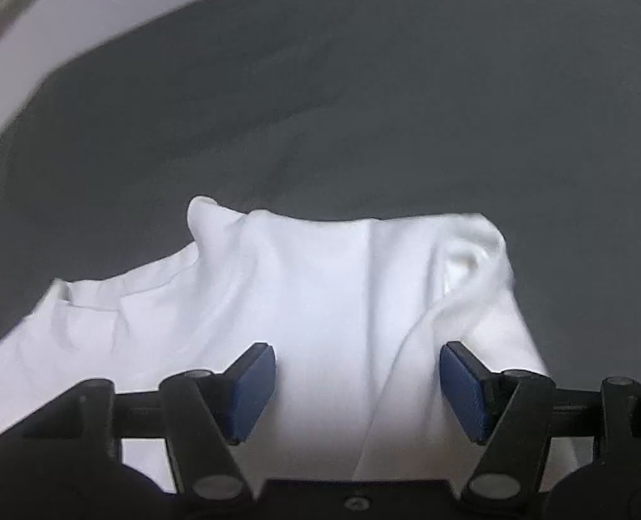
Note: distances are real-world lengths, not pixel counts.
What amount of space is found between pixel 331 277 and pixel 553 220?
0.093 meters

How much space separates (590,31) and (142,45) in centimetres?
46.2

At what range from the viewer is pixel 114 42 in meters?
0.538

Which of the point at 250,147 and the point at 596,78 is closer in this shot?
the point at 596,78

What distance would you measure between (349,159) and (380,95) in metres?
0.048

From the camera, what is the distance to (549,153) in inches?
7.44

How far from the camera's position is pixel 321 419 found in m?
0.169

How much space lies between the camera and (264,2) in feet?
1.289

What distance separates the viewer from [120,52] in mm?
500

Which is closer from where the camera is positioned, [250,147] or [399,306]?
[399,306]

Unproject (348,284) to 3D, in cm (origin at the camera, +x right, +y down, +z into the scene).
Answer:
(1.1, 1.0, 18.8)

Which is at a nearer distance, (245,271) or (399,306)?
(399,306)

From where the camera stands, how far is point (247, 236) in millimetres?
215

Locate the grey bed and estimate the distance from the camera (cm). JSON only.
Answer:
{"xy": [601, 88], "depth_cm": 19.2}

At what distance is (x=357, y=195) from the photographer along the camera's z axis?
225 millimetres

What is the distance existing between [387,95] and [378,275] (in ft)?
0.396

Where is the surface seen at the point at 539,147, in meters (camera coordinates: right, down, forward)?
(0.098, -0.050, 0.193)

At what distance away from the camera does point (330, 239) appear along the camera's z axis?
20.1cm
